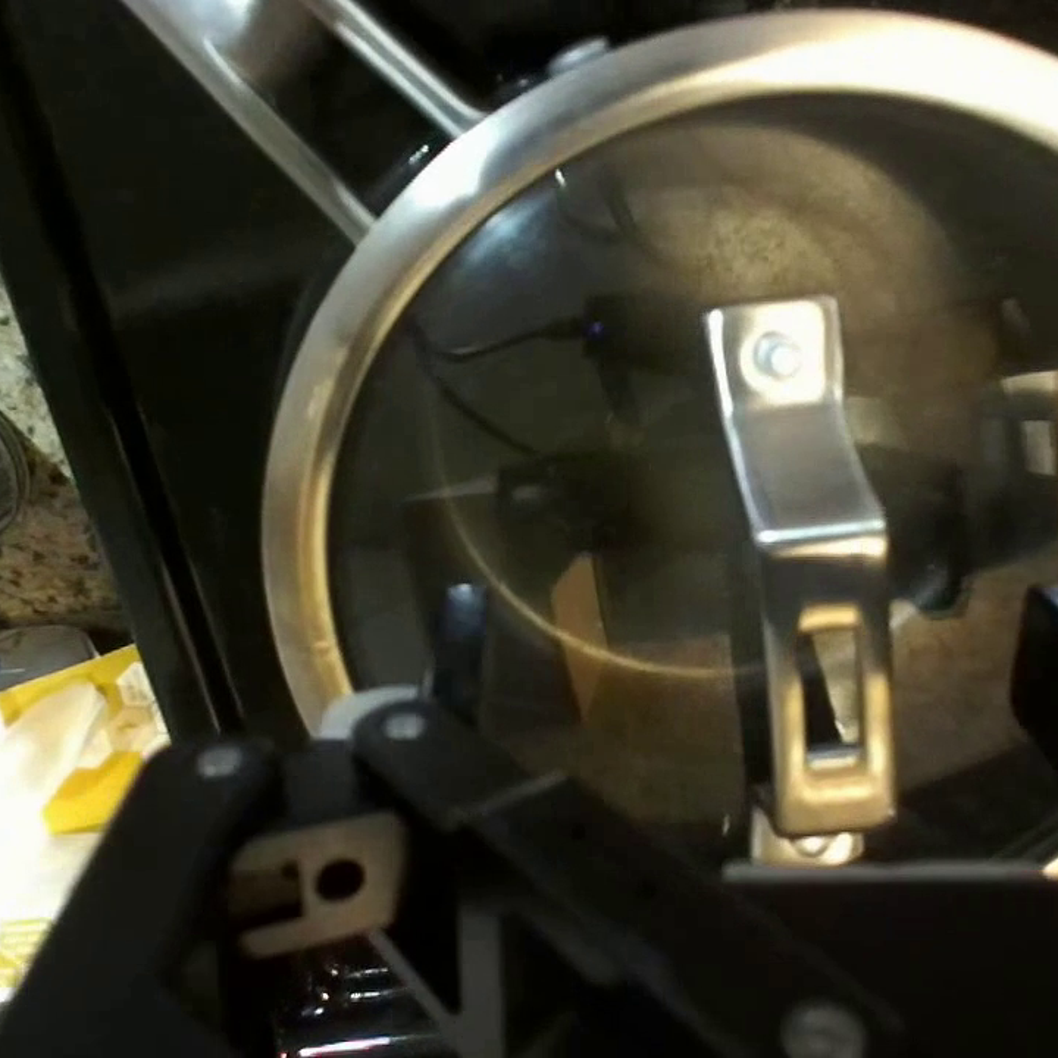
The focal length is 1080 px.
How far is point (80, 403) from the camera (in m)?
0.295
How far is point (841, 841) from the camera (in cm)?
17.3
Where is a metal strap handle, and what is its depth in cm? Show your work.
Position in the image: (814, 512)
Edges: (780, 301), (846, 830)
Span in the image = √((846 − 780)² + (830 − 301)²) = 533 px
Physical span ≈ 7.9 cm
Depth = focal length × physical span ÷ span in the image = 1080 × 7.9 ÷ 533 = 16.0 cm
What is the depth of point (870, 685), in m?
0.152
